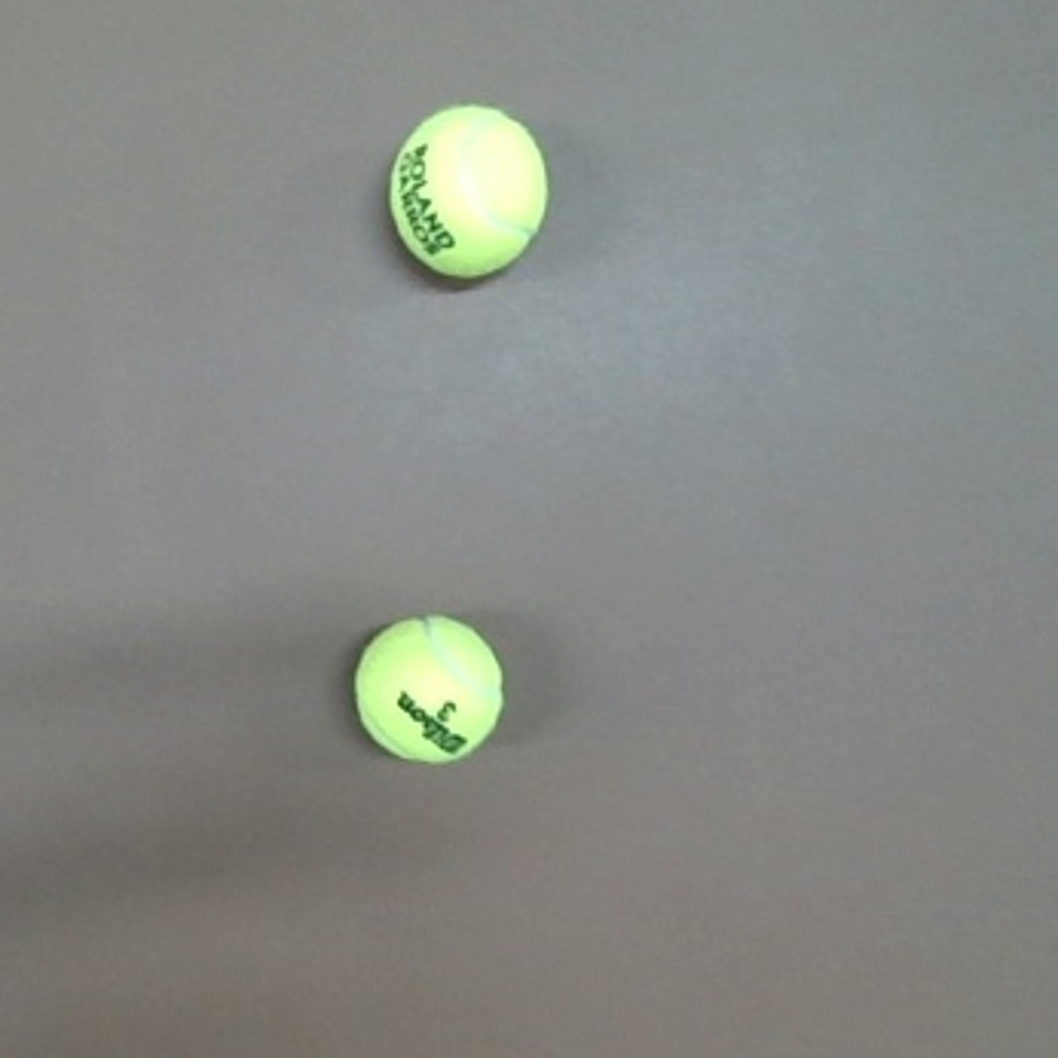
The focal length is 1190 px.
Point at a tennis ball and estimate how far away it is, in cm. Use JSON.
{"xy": [466, 184], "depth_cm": 48.6}
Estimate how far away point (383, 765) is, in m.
0.60
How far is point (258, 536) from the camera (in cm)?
57.8
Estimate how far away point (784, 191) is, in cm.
53.8
